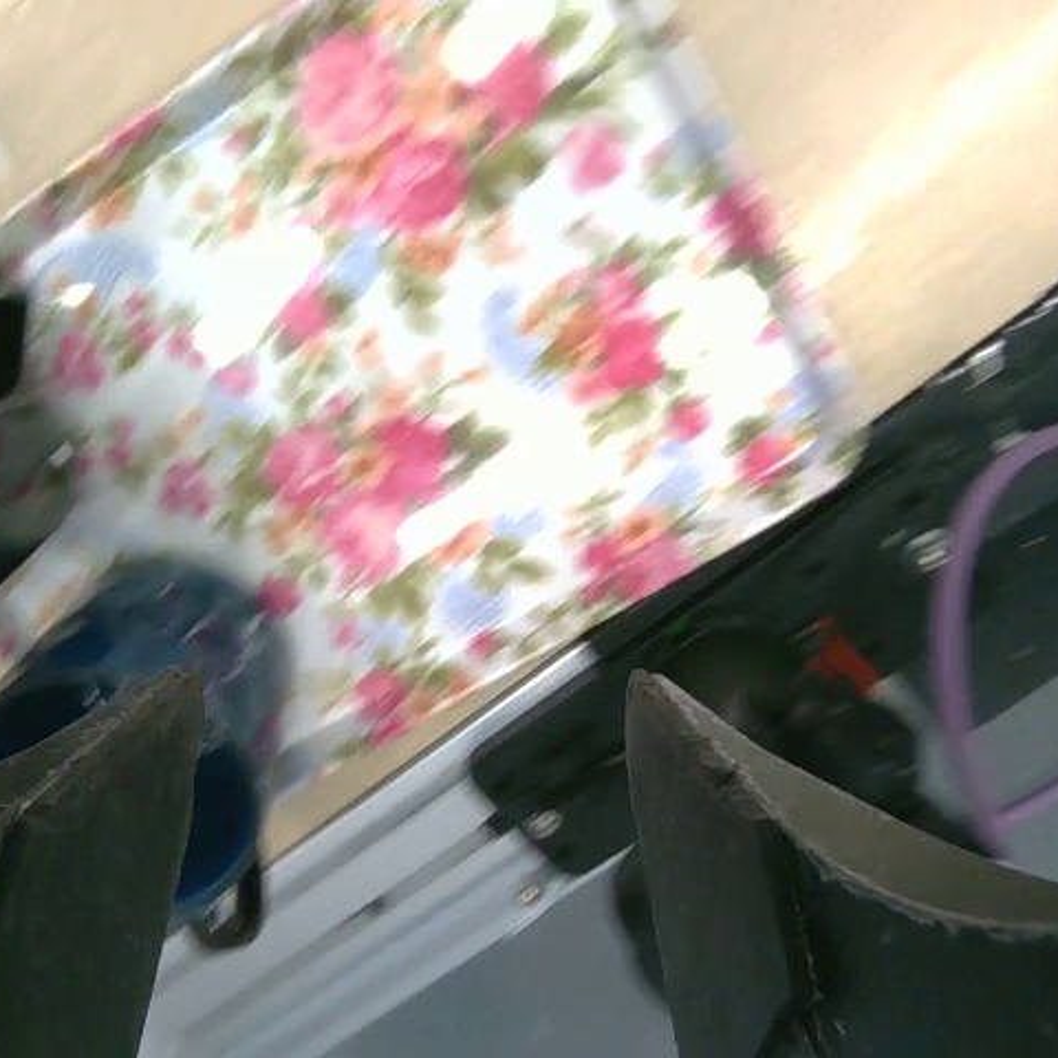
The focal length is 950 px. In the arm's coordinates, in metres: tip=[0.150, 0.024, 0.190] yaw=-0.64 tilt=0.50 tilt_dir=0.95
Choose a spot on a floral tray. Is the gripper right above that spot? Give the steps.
Floral tray: at (433, 347)
Spot straight below the gripper: (441, 427)
Error right in the image ≈ -0.003 m
Error up in the image ≈ 0.027 m
Image right, in the arm's axes = (cos(yaw), sin(yaw)) = (cos(-0.64), sin(-0.64)) = (0.802, -0.597)
Image up, in the arm's axes = (-sin(yaw), cos(yaw)) = (0.597, 0.802)
Move = error right · image right + error up · image up = -0.003 · (0.802, -0.597) + 0.027 · (0.597, 0.802) = (0.014, 0.023) m
New position = tip + move = (0.150, 0.024) + (0.014, 0.023) = (0.164, 0.047) m
Length of the move = √(0.014² + 0.023²) = 0.027 m
Lined up (within 0.02 m)? 0.027 ≥ 0.02, so no
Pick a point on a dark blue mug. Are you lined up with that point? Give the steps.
Dark blue mug: at (173, 618)
Spot straight below the gripper: (441, 427)
Error right in the image ≈ -0.082 m
Error up in the image ≈ -0.052 m
Image right, in the arm's axes = (cos(yaw), sin(yaw)) = (cos(-0.64), sin(-0.64)) = (0.802, -0.597)
Image up, in the arm's axes = (-sin(yaw), cos(yaw)) = (0.597, 0.802)
Move = error right · image right + error up · image up = -0.082 · (0.802, -0.597) + (-0.052) · (0.597, 0.802) = (-0.097, 0.007) m
New position = tip + move = (0.150, 0.024) + (-0.097, 0.007) = (0.053, 0.031) m
Length of the move = √((-0.097)² + 0.007²) = 0.097 m
Lined up (within 0.02 m)? 0.097 ≥ 0.02, so no
